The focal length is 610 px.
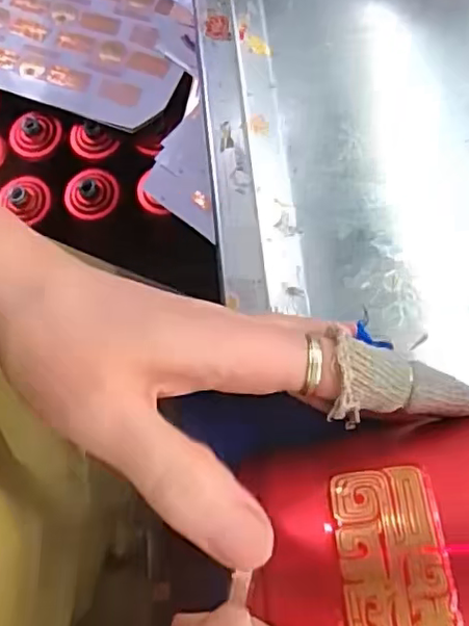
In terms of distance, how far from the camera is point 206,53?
0.37m

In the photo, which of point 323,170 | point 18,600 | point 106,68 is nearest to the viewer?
point 18,600

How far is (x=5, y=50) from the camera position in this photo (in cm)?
83.9

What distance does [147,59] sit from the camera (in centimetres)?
82.6

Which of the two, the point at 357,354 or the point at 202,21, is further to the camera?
the point at 202,21

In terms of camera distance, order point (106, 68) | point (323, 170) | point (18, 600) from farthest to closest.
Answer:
point (106, 68) → point (323, 170) → point (18, 600)

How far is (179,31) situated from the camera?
2.214 ft

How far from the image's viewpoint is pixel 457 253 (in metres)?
0.34

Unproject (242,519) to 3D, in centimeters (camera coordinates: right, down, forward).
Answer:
(0.2, 5.4, 17.9)

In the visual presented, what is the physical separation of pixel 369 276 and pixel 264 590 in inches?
7.20

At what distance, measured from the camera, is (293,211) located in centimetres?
34.3

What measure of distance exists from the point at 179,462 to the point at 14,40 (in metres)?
0.86

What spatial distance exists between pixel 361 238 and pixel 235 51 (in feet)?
0.47

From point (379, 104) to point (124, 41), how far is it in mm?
605

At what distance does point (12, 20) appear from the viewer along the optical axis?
85.3cm

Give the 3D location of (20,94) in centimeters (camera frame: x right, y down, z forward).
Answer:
(-30.0, -31.1, 82.2)

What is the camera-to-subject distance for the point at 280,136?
13.75 inches

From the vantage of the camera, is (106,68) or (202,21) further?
(106,68)

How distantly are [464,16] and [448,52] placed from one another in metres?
0.03

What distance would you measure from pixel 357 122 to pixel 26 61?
659 millimetres

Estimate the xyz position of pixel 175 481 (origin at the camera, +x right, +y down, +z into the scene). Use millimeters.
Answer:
(-16, 44, 177)

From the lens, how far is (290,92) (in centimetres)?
35.9
